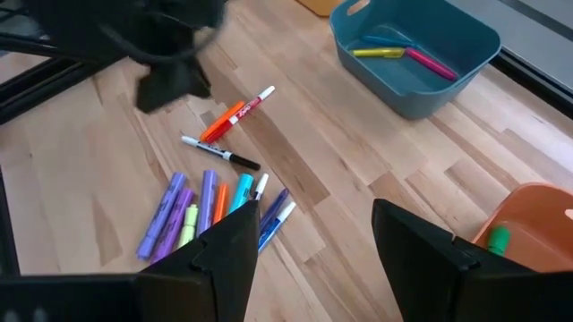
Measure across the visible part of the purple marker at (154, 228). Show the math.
True size ≈ 12.1 cm
Edges: (140, 259), (180, 173)
Size in pixels = sqrt((180 - 140)^2 + (259 - 173)^2) = 95 px
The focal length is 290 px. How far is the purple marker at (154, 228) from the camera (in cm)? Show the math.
Depth = focal length * true size / size in pixels = 290 * 12.1 / 95 = 36.9 cm
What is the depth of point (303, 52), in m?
0.50
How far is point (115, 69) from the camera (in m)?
0.55
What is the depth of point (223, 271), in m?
0.07
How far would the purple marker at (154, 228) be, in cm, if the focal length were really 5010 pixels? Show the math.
Depth = focal length * true size / size in pixels = 5010 * 12.1 / 95 = 638.1 cm
